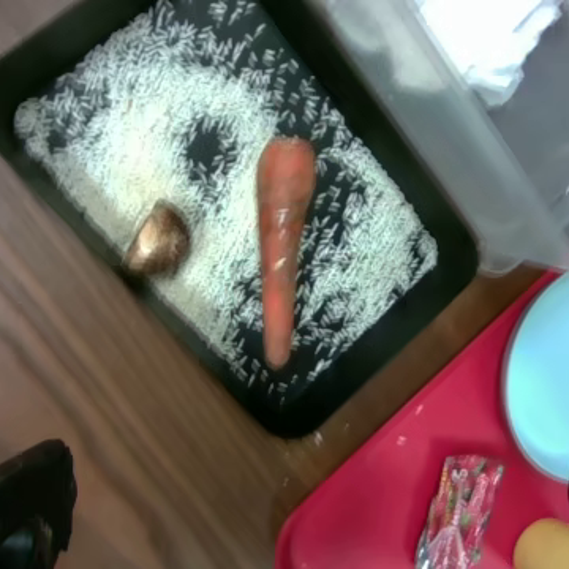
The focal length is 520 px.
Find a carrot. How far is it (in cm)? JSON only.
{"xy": [285, 179], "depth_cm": 30.5}
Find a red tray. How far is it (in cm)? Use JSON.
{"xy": [351, 530], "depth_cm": 38.4}
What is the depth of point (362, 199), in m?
0.356
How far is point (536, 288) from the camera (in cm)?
40.3
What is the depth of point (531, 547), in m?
0.411
